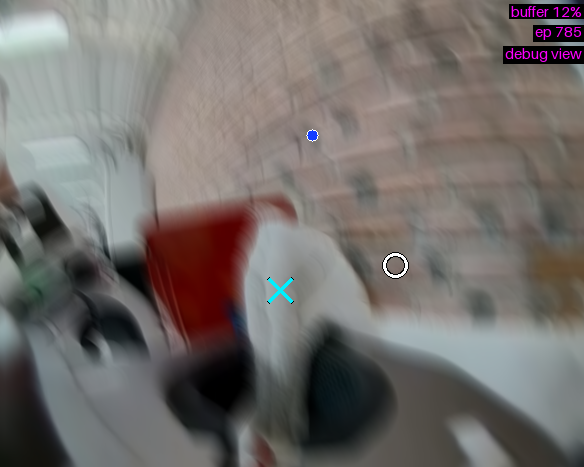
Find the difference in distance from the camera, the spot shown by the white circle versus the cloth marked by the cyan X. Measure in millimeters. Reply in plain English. by 166 mm
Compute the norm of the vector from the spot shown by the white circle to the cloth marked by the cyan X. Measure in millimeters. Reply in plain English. Somewhere around 238 mm.
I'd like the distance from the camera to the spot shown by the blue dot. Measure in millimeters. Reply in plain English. About 302 mm from the camera.
